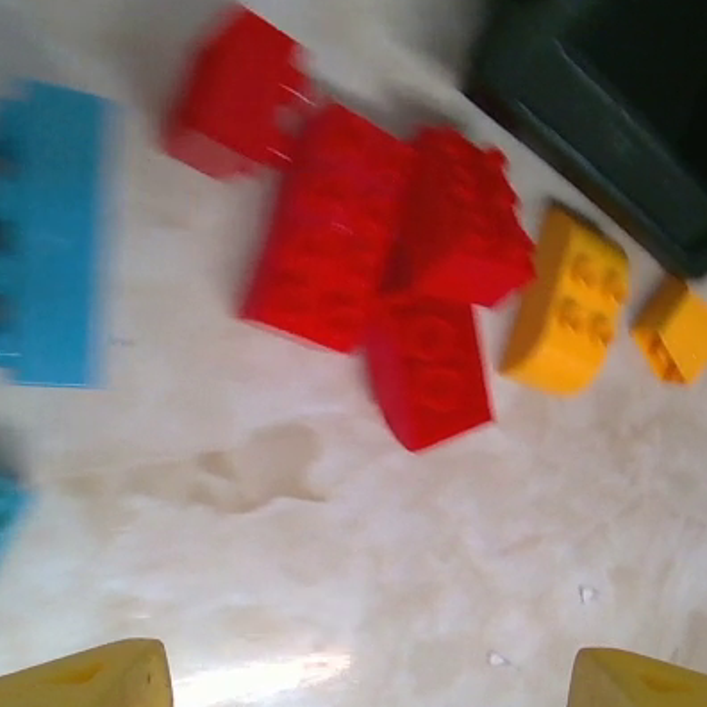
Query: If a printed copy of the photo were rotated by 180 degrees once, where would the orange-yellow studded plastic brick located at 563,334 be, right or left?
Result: left
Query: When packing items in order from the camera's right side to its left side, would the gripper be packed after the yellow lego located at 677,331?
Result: yes
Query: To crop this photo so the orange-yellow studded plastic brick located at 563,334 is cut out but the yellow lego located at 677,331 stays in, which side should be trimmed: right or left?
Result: left
